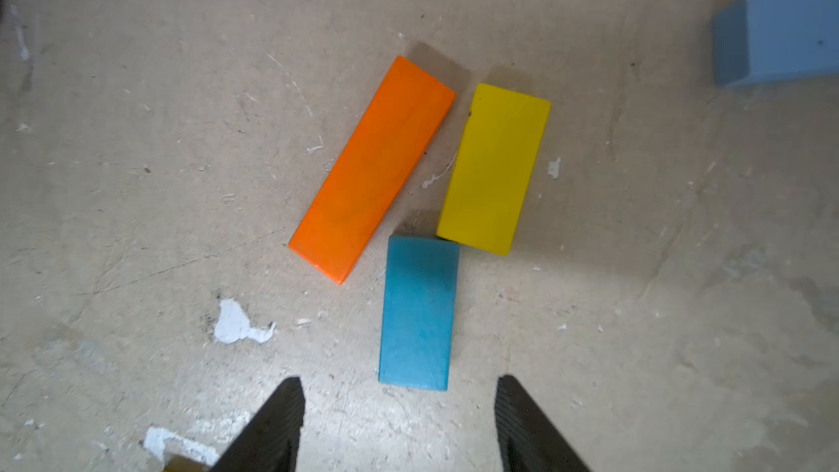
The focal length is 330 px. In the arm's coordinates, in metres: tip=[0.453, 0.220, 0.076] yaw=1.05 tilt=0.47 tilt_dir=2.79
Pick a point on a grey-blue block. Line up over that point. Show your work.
Grey-blue block: at (422, 260)
Going straight down, the gripper lands at: (406, 335)
Error right in the picture: about 0.006 m
Error up in the picture: about 0.029 m
Picture right, in the arm's axes = (cos(yaw), sin(yaw)) = (cos(1.05), sin(1.05)) = (0.498, 0.867)
Picture up, in the arm's axes = (-sin(yaw), cos(yaw)) = (-0.867, 0.498)
Move = error right * picture right + error up * picture up = 0.006 * (0.498, 0.867) + 0.029 * (-0.867, 0.498) = (-0.022, 0.020) m
Goal = tip + move = (0.453, 0.220) + (-0.022, 0.020) = (0.431, 0.240) m
Length of the move = sqrt((-0.022)^2 + 0.020^2) = 0.030 m
Lined up before the move (within 0.02 m)? 0.030 >= 0.02, so no
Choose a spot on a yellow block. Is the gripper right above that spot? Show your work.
Yellow block: at (504, 127)
Going straight down, the gripper lands at: (406, 335)
Error right in the picture: about 0.038 m
Error up in the picture: about 0.080 m
Picture right, in the arm's axes = (cos(yaw), sin(yaw)) = (cos(1.05), sin(1.05)) = (0.498, 0.867)
Picture up, in the arm's axes = (-sin(yaw), cos(yaw)) = (-0.867, 0.498)
Move = error right * picture right + error up * picture up = 0.038 * (0.498, 0.867) + 0.080 * (-0.867, 0.498) = (-0.050, 0.073) m
Goal = tip + move = (0.453, 0.220) + (-0.050, 0.073) = (0.403, 0.293) m
Length of the move = sqrt((-0.050)^2 + 0.073^2) = 0.088 m
Lined up (within 0.02 m)? 0.088 >= 0.02, so no
